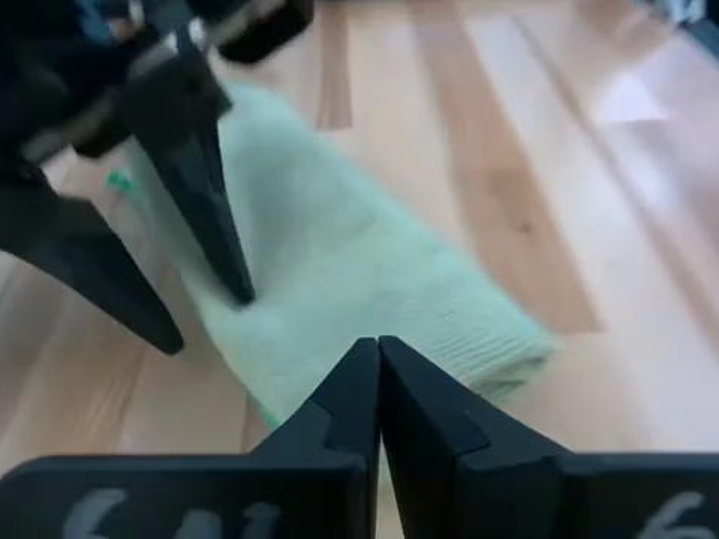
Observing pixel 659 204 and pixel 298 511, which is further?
pixel 659 204

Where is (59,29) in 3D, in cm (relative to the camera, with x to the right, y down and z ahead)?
(-8.4, -6.8, 13.1)

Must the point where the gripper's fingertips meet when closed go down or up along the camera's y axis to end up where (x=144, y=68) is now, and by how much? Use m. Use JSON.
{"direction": "up", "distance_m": 0.079}

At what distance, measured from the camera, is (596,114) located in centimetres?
28.3

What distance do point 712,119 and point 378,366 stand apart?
0.28 m

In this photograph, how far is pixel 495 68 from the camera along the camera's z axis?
0.33 meters

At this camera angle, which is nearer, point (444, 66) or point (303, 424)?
point (303, 424)

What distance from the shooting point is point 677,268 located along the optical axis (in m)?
0.20

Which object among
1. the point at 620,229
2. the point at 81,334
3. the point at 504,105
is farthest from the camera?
the point at 504,105

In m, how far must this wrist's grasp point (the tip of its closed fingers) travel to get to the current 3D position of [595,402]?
0.10

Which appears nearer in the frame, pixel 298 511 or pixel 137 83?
pixel 298 511

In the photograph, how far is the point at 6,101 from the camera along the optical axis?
5.17 inches

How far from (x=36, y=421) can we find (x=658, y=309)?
0.23 m

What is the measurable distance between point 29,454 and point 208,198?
0.354ft

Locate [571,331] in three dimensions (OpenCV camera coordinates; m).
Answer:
(0.078, 0.023, 0.184)

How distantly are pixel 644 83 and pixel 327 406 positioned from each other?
0.32 m

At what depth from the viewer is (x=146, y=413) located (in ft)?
0.55

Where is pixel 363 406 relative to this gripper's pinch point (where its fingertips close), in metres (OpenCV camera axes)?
(-0.003, 0.000, -0.038)

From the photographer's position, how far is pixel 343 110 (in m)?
0.30

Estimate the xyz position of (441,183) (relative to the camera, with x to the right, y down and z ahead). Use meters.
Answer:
(0.041, -0.043, 0.247)

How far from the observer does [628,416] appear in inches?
6.35

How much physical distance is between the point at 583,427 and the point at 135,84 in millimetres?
172

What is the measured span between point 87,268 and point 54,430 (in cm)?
6.3

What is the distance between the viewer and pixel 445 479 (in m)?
0.06

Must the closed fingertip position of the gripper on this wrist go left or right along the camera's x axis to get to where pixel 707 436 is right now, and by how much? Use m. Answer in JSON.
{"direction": "right", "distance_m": 0.105}

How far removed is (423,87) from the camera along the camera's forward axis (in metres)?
0.31

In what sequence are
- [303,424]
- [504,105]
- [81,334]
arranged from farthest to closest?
1. [504,105]
2. [81,334]
3. [303,424]
